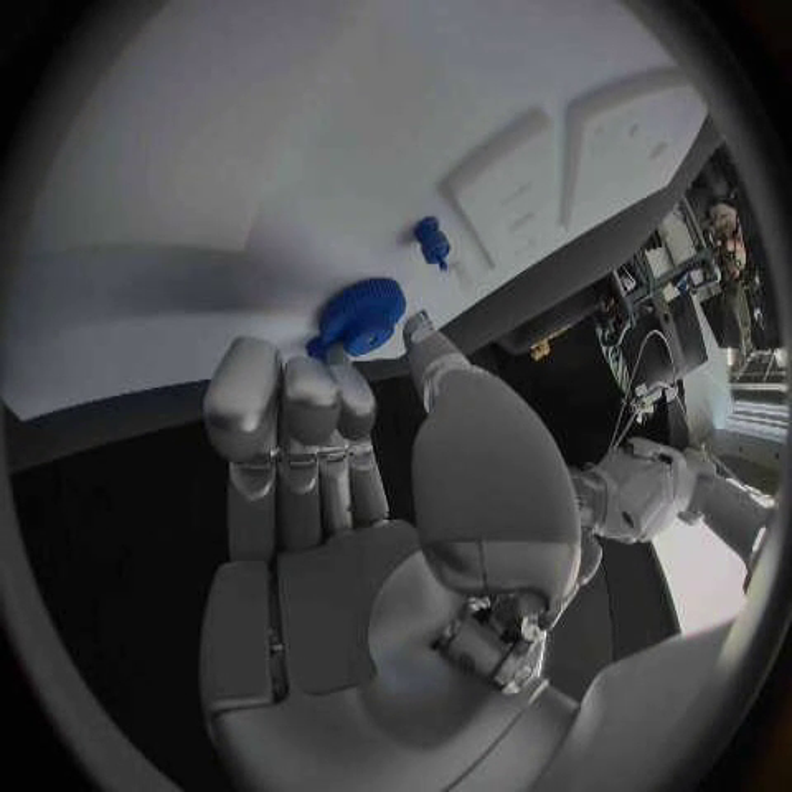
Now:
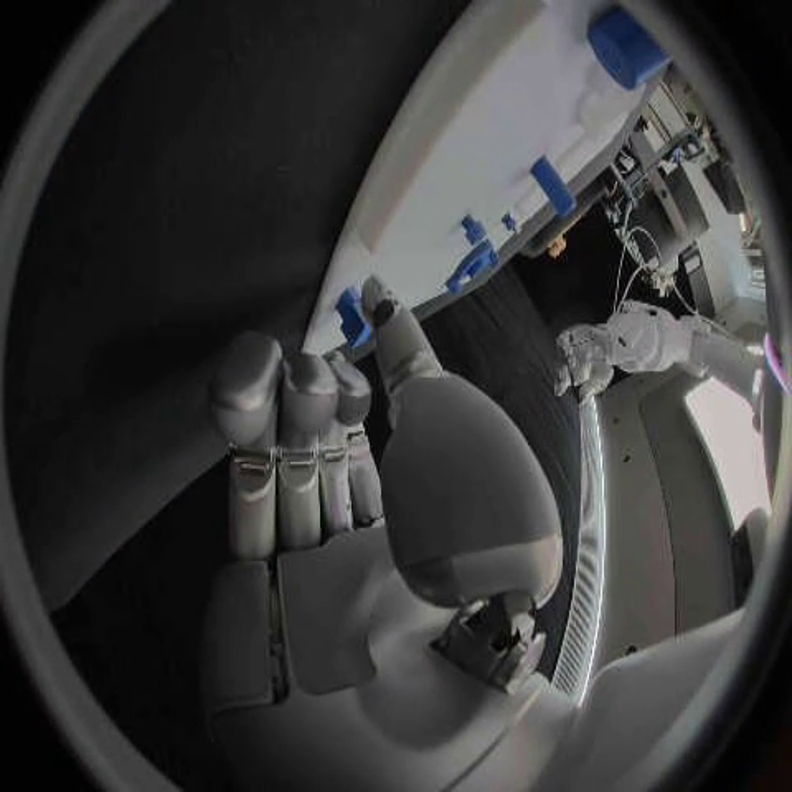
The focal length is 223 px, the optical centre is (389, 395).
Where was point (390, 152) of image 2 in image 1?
out of view
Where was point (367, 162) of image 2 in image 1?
out of view
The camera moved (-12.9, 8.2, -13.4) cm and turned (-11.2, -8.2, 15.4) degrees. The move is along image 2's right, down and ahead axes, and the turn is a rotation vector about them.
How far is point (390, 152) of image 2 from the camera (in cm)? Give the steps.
In image 1: out of view, so can't triangulate
Depth by eye ≈ 6.3 cm
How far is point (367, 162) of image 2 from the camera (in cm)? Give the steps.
In image 1: out of view, so can't triangulate
Depth by eye ≈ 7.0 cm
